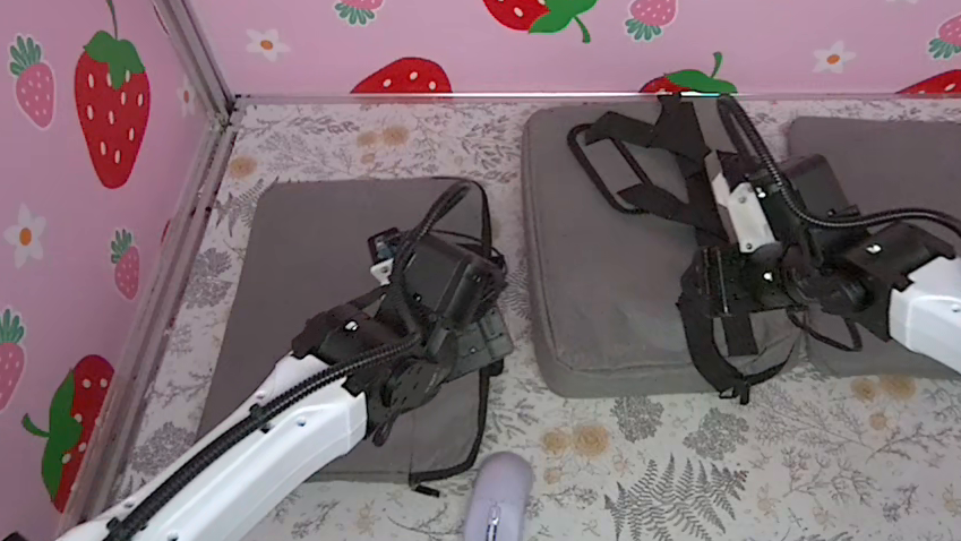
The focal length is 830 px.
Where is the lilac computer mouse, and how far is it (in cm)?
(500, 489), 85.7 cm
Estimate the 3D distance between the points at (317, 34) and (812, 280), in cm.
82.1
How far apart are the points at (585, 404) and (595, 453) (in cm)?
5.9
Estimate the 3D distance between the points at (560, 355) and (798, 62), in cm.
60.9
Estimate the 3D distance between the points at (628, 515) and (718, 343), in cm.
20.1
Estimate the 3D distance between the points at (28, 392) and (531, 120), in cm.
64.6
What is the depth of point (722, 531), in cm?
84.9
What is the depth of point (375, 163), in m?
1.165
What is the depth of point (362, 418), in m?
0.547
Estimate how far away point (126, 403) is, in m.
0.982
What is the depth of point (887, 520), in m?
0.855
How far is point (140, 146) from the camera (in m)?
1.062
